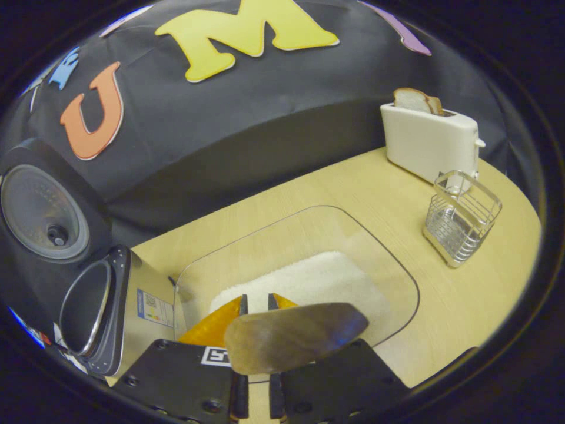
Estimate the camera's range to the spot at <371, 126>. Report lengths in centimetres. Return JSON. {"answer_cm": 40.8}
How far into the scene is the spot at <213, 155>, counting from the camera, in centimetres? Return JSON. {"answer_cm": 41.5}
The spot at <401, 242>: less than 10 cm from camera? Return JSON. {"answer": false}
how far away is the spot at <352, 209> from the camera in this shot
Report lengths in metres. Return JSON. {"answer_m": 0.359}
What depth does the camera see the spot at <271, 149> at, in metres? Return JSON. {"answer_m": 0.433}
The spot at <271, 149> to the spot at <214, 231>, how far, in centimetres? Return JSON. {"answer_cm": 26.1}
